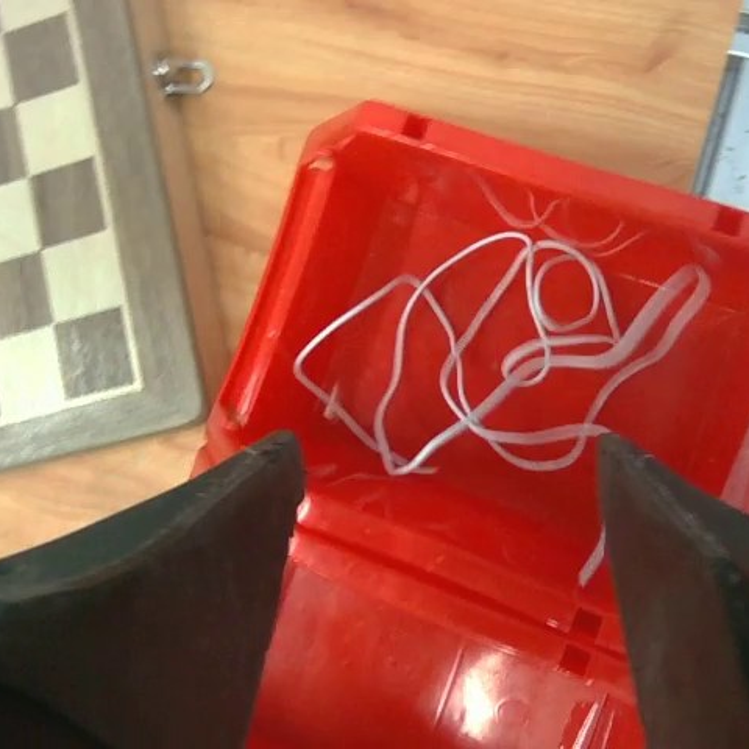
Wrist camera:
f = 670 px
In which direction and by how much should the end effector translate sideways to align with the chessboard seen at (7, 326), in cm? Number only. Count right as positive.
-18.2

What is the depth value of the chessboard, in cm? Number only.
26.6

